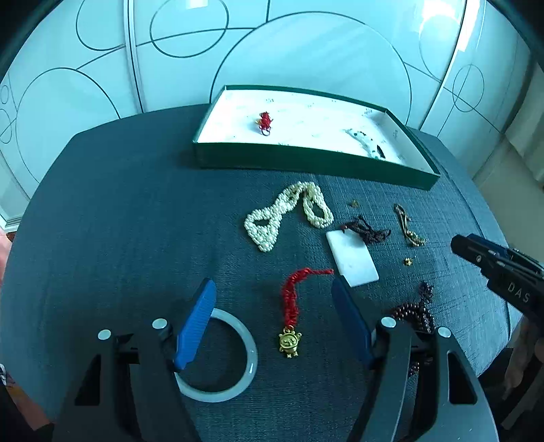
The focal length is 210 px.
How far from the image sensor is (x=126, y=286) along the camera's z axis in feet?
0.45

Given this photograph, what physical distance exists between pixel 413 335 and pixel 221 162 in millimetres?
220

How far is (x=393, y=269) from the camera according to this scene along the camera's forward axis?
0.17m

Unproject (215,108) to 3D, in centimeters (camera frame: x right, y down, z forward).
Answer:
(-8.8, -17.9, 26.7)

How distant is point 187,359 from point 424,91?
0.64 m

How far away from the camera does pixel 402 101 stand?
0.38m

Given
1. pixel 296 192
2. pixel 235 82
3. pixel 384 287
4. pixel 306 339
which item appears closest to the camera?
pixel 306 339

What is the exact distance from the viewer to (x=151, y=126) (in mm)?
273

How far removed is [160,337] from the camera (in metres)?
0.06

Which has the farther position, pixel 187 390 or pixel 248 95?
pixel 248 95

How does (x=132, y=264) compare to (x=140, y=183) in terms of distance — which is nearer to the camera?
(x=132, y=264)

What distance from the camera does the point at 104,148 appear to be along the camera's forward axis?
0.24 meters

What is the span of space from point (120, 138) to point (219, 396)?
0.37m

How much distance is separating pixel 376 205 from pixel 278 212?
11.4cm

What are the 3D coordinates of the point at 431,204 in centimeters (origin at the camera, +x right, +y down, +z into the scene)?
(22.3, -3.5, 23.4)

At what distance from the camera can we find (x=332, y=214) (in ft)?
0.65

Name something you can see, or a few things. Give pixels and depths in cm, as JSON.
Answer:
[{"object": "green tray", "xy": [306, 159], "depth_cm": 21.2}, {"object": "red-corded gold charm", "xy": [289, 343], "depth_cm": 12.6}]

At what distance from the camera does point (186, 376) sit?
0.11 metres
